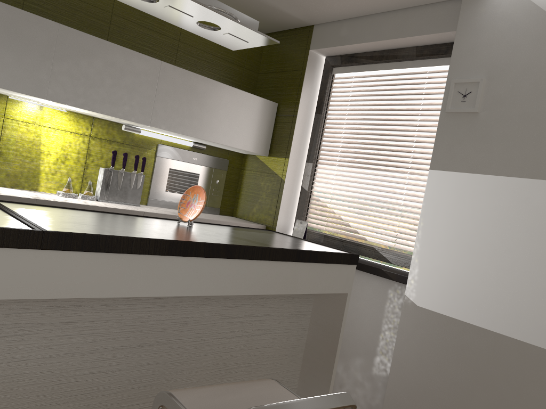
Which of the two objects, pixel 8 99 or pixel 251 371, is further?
pixel 8 99

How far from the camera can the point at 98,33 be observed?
10.2ft

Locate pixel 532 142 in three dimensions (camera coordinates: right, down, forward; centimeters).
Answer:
(125, -30, 228)

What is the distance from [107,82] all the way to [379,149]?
1826 millimetres

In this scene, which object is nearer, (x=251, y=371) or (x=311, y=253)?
(x=311, y=253)

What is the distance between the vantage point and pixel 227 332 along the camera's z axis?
2094 millimetres

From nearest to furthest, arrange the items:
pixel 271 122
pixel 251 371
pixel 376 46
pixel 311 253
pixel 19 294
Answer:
pixel 19 294
pixel 311 253
pixel 251 371
pixel 376 46
pixel 271 122

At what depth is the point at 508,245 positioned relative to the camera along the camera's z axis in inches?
90.9

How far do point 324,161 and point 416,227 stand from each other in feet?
29.7

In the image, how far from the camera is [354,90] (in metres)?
3.51

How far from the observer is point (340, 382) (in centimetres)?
306

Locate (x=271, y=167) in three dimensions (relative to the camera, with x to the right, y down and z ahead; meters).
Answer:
(-0.01, -0.30, 3.79)

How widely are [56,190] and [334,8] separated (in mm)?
2217

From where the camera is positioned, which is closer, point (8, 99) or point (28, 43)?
point (28, 43)

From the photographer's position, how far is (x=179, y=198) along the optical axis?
12.1 feet

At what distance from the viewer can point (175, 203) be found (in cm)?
366

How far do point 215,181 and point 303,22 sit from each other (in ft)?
4.64

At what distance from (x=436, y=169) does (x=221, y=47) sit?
6.65 feet

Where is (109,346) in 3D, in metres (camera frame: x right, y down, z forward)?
(-0.60, 0.52, 1.72)

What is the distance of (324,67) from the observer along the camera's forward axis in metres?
3.70

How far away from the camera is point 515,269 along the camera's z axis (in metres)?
2.27

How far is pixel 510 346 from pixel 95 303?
1876 mm

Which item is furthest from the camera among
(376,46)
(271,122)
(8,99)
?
(271,122)
